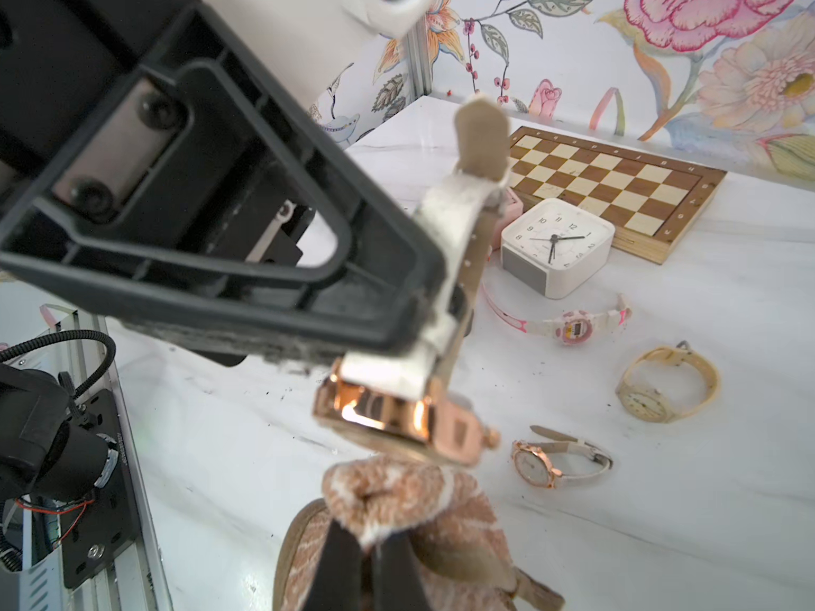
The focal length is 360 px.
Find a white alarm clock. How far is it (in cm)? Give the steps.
Position in the image: (556, 243)
Edge pixels: (529, 285), (579, 209)
Size in pixels = √((579 − 529)² + (285 − 209)²) = 91 px
Actual size ≈ 9.7 cm
Depth = focal length × actual size ÷ size in pixels = 360 × 9.7 ÷ 91 = 38.4 cm
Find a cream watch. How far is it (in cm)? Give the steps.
Position in the image: (644, 400)
Edge pixels: (628, 411), (706, 359)
Size in pixels = √((706 − 628)² + (411 − 359)²) = 94 px
Actual size ≈ 7.8 cm
Depth = focal length × actual size ÷ size in pixels = 360 × 7.8 ÷ 94 = 29.9 cm
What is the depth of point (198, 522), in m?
0.33
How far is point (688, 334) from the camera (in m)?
0.32
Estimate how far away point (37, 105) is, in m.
0.06
